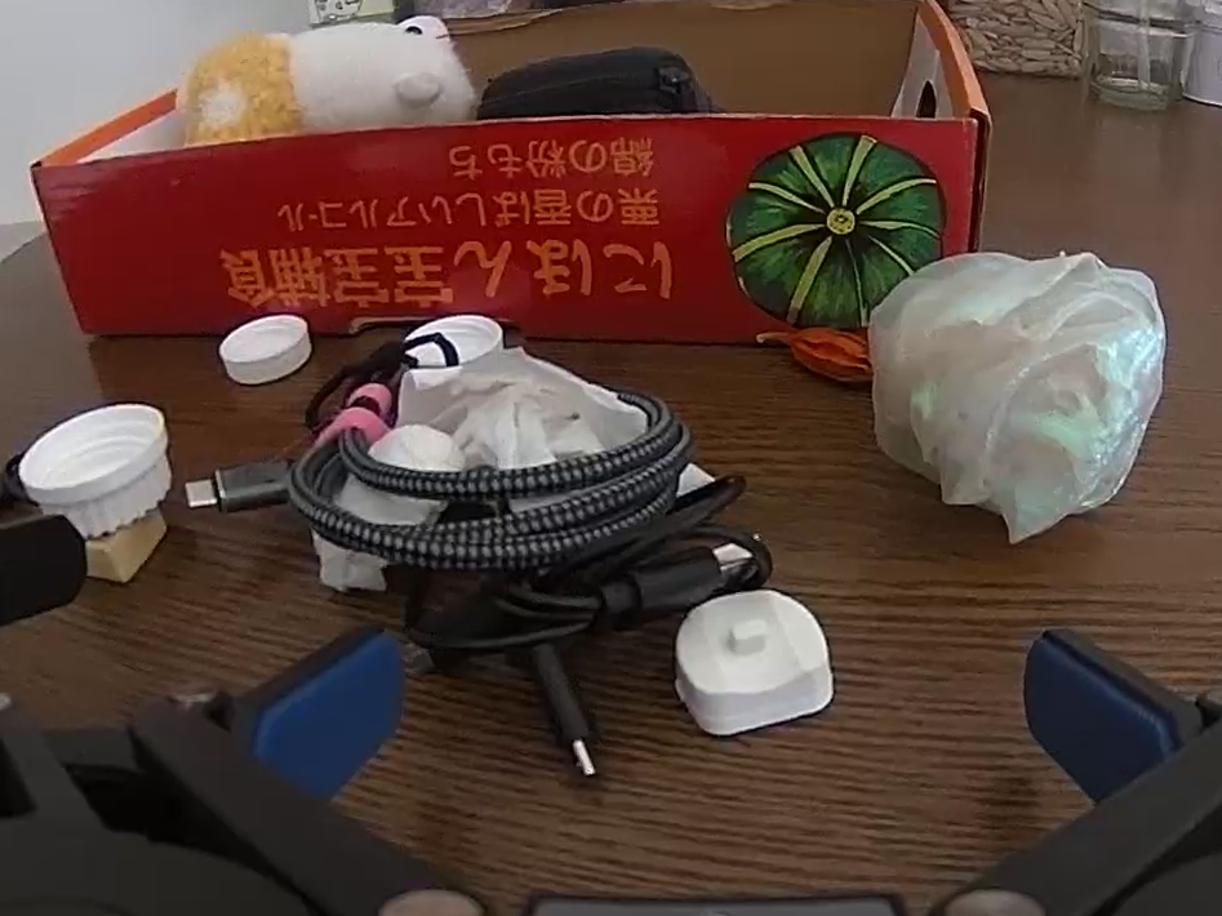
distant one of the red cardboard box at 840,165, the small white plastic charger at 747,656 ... red cardboard box
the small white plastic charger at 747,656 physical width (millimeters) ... 28
